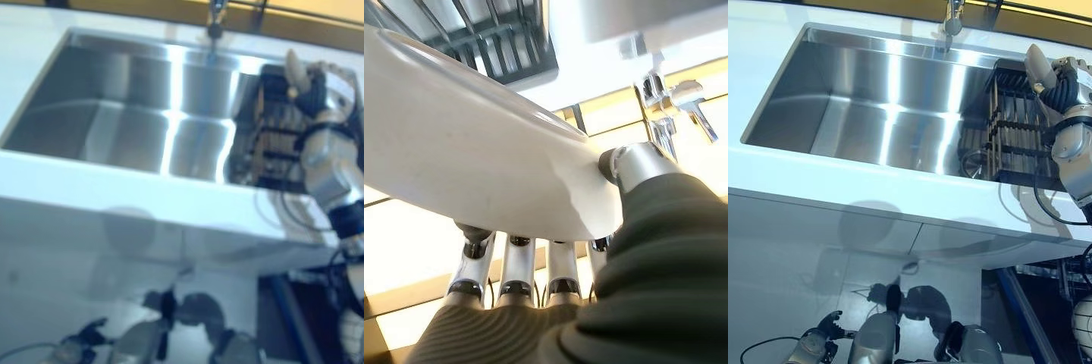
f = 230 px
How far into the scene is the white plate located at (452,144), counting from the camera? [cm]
7.2 centimeters
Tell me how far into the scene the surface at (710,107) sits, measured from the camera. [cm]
48.3 centimeters
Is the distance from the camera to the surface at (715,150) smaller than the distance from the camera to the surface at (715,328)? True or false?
False
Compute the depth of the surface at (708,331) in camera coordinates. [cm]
3.8 centimeters
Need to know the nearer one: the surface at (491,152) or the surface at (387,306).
The surface at (491,152)
